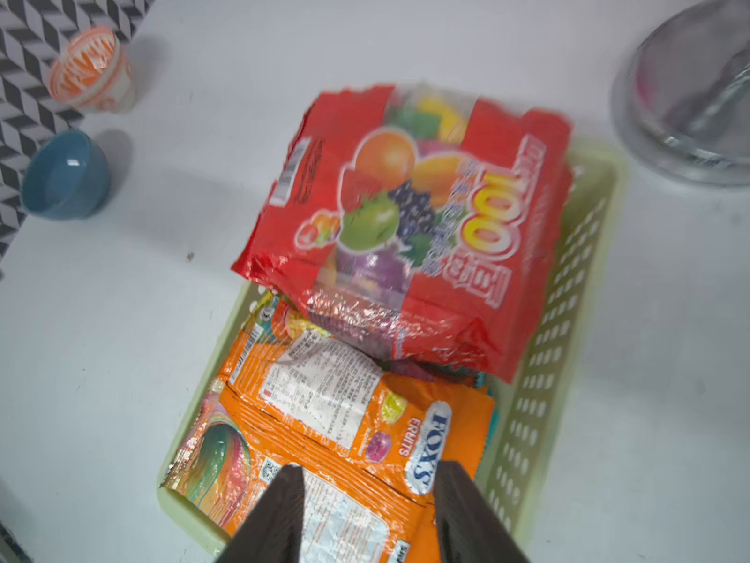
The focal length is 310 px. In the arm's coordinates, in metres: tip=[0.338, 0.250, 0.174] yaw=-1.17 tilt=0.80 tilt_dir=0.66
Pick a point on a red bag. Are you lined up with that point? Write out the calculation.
Red bag: at (411, 234)
Spot straight below the gripper: (395, 441)
Error right in the picture: about 0.016 m
Error up in the picture: about 0.099 m
Picture right, in the arm's axes = (cos(yaw), sin(yaw)) = (cos(-1.17), sin(-1.17)) = (0.390, -0.921)
Picture up, in the arm's axes = (-sin(yaw), cos(yaw)) = (0.921, 0.390)
Move = error right * picture right + error up * picture up = 0.016 * (0.390, -0.921) + 0.099 * (0.921, 0.390) = (0.097, 0.024) m
Target = tip + move = (0.338, 0.250) + (0.097, 0.024) = (0.435, 0.274) m
Length of the move = sqrt(0.097^2 + 0.024^2) = 0.100 m
Lined up (within 0.02 m)? 0.100 >= 0.02, so no
